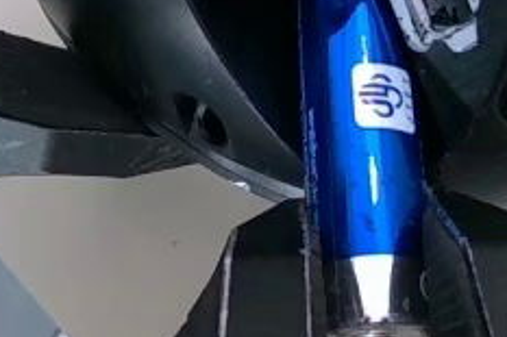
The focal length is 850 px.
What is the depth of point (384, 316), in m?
0.09
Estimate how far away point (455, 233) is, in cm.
8.1
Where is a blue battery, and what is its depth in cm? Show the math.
Pixel: (364, 190)
Edge pixels: (306, 150), (419, 143)
Size in pixels = √((419 − 306)² + (150 − 143)²) = 113 px
True size ≈ 1.3 cm
Distance from the camera = focal length × true size ÷ size in pixels = 850 × 1.3 ÷ 113 = 9.8 cm
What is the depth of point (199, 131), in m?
0.11
